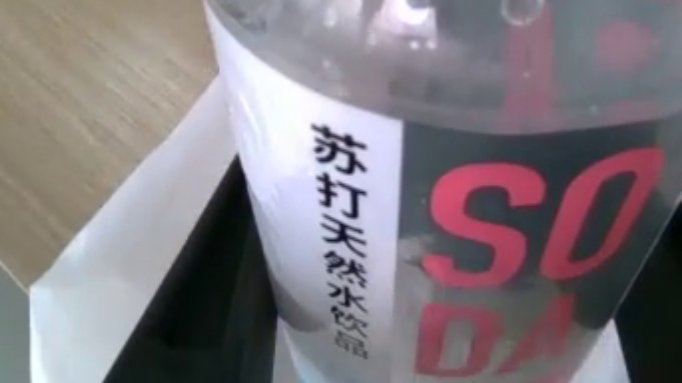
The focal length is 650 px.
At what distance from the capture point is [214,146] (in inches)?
10.46

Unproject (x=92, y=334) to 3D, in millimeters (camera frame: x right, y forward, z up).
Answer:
(-80, 214, -46)

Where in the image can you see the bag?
[140, 284]

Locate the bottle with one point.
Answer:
(497, 164)

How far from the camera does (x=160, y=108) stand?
322 millimetres

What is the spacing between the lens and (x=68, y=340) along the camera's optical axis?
20.9 cm

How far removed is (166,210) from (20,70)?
0.163 m

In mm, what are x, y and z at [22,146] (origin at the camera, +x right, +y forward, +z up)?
(-156, 328, 22)

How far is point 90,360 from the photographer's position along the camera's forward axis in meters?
0.209

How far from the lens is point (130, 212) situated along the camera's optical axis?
0.244 m

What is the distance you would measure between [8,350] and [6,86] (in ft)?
2.673

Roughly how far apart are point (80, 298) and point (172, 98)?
0.133 m

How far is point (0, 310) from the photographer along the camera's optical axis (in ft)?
3.507

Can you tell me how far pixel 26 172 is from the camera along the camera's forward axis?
0.318 metres

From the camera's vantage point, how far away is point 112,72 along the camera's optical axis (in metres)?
0.341

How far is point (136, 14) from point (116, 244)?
0.172 metres
